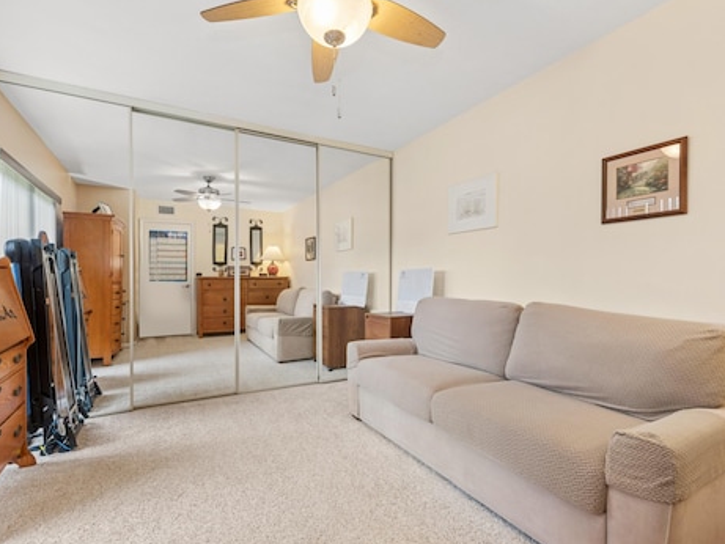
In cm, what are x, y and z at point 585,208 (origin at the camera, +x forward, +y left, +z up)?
(234, -137, 39)

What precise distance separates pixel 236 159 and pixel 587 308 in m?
2.97

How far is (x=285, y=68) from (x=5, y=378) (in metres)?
2.38

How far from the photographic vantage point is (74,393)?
7.93 feet

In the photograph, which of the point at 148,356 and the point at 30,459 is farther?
the point at 148,356

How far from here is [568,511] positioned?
1369 mm

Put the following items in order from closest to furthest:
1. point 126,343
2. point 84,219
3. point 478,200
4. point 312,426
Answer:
point 312,426, point 478,200, point 84,219, point 126,343

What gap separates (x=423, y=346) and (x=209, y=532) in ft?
5.91

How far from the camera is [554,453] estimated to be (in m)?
1.37

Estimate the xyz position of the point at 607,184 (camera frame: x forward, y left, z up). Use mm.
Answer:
(2225, -1427, 505)

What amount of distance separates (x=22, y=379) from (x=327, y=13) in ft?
7.96

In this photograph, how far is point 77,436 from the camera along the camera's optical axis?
7.59 ft

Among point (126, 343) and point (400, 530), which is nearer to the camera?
point (400, 530)

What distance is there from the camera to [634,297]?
6.93 feet

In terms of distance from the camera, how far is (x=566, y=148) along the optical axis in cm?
245

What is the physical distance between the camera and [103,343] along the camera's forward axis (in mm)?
3966

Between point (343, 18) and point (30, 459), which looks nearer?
point (343, 18)

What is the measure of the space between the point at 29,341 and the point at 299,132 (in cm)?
266

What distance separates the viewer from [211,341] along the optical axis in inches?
163

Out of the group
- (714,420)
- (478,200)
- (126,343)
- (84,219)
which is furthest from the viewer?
(126,343)

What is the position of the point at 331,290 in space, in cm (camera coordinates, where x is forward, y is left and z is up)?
(426, 38, -22)

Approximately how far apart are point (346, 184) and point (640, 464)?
3845 mm

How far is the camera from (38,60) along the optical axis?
91.2 inches
